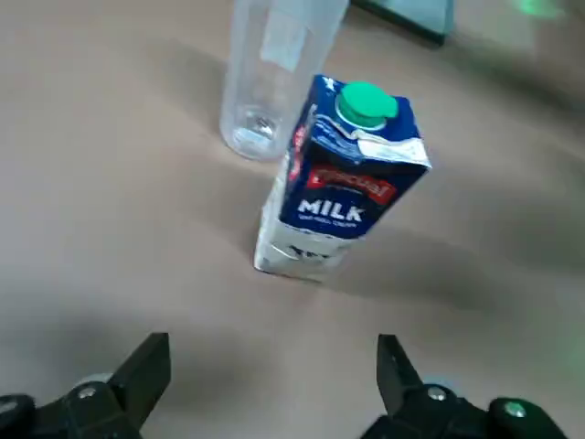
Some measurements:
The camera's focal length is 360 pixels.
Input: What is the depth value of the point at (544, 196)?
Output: 52.2 cm
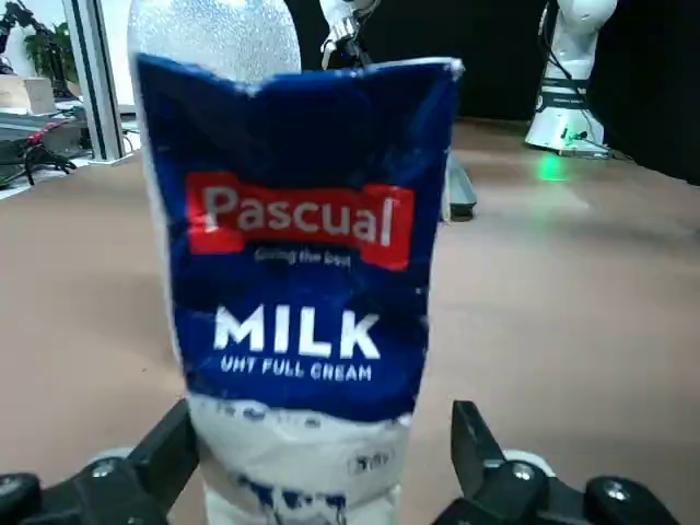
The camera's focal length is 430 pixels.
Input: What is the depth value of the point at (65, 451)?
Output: 23.0 cm
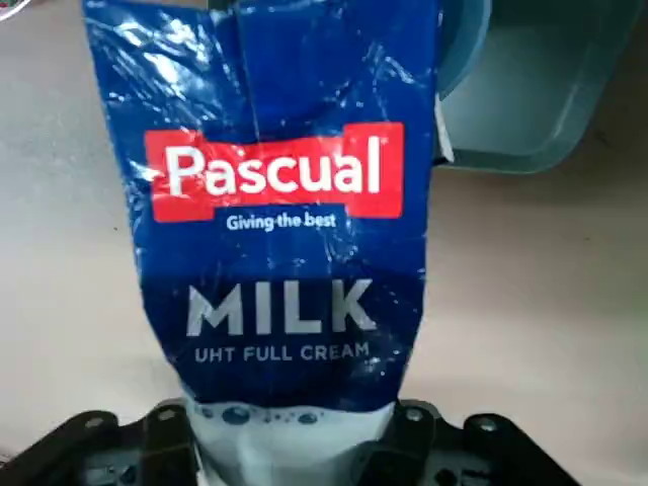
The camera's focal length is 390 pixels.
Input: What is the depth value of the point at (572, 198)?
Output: 31.0 cm
